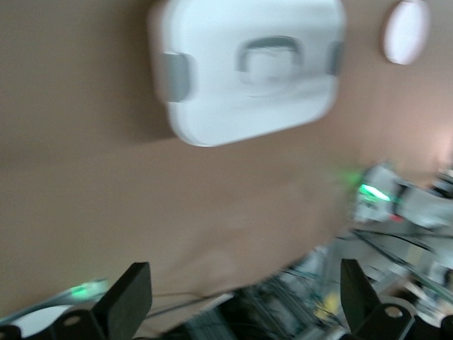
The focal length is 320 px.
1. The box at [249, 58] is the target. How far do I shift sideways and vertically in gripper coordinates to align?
Left 2.0 centimeters and up 16.6 centimeters.
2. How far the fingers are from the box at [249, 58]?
39.1 centimeters.
